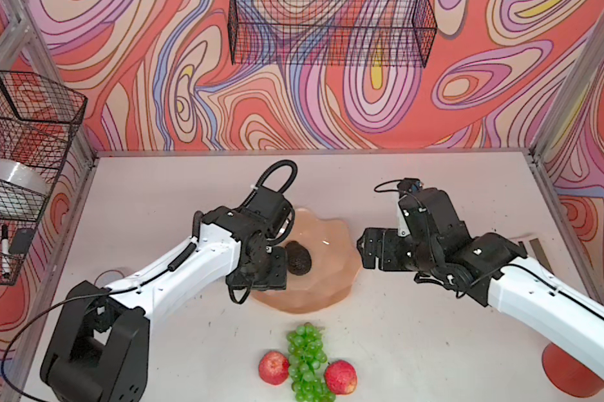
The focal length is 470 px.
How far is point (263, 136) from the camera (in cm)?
124.3
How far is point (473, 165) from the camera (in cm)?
125.4
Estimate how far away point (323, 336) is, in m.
0.91
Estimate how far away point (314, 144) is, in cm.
127.8
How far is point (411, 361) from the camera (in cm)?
89.1
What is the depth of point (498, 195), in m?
1.16
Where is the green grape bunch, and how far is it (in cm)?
(306, 352), 84.5 cm
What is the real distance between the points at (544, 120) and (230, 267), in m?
0.99
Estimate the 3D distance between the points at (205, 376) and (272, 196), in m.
0.39
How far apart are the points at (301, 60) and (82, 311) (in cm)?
79.0
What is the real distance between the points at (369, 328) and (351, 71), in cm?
58.2
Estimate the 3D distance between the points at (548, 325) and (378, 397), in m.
0.42
